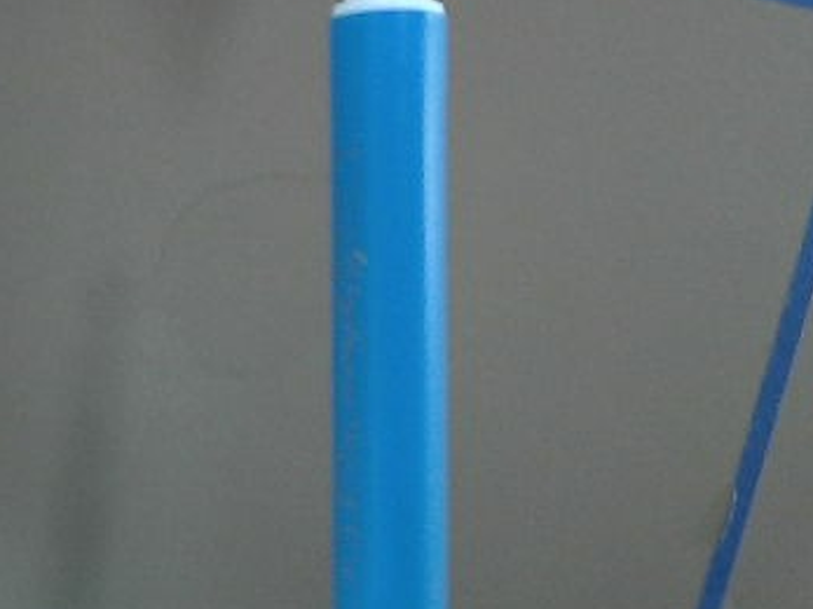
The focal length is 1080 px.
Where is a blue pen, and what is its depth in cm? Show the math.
Location: (390, 33)
Edges: (333, 339), (446, 339)
Size in pixels = 446 − 333 = 113 px
True size ≈ 1.4 cm
Distance = focal length × true size / size in pixels = 1080 × 1.4 / 113 = 13.4 cm
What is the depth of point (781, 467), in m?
0.412
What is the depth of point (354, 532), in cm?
13.4
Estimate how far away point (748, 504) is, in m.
0.413
